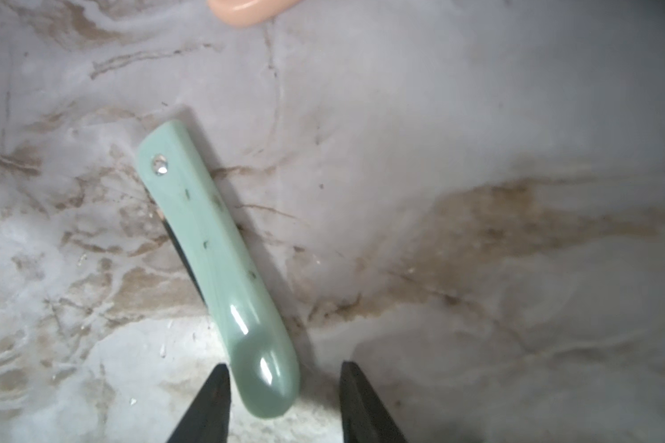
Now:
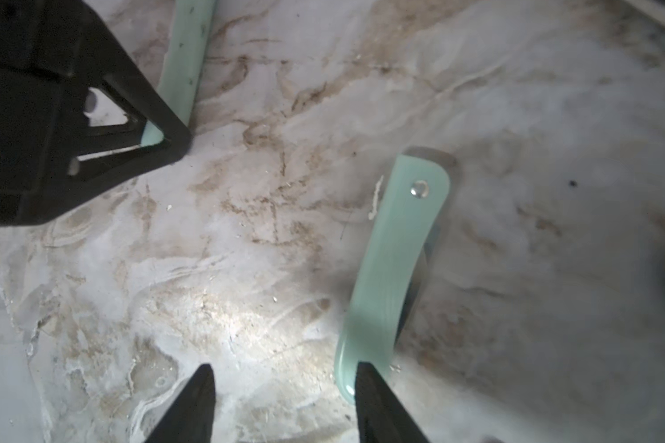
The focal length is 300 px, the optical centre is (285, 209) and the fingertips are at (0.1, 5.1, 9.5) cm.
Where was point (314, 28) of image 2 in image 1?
[346, 212]
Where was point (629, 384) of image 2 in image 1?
out of view
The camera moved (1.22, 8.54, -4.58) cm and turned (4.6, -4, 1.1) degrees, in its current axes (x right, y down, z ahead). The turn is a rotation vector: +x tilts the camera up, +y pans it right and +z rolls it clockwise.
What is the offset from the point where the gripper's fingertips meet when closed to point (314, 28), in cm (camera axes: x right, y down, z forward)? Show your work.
In image 1: (346, 212)
Lens distortion: small
With the camera's turn undone = (346, 212) rotated by (-4.6, 4, -1.1) degrees = (369, 235)
Disparity in y = 235 - 28 = 207 px
Pixels from centre = 235 - 209 = 26 px
Depth = (focal length × move down - pixels from centre × move ahead) / disparity = (300 × 8.54 - 26 × (-4.58)) / 207 = (2562 - (-119.08)) / 207 = 2681.08 / 207 = 13.0 cm
Right of the camera ≈ 1.2 cm
Down from the camera ≈ -7.3 cm
From the fingertips = (right, down, depth) - fingertips = (1.2, -7.3, 13.0) - (0.1, 5.1, 9.5) = (1.1, -12.4, 3.5) cm
Would the fingertips close on that exact spot? no
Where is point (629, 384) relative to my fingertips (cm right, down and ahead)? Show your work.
In image 1: out of view, so can't triangulate
Depth by eye ≈ 10.0 cm
Right of the camera ≈ 11.5 cm
Down from the camera ≈ 5.4 cm
From the fingertips = (right, down, depth) - fingertips = (11.5, 5.4, 10.0) - (0.1, 5.1, 9.5) = (11.4, 0.3, 0.5) cm
Would the fingertips close on that exact spot? no
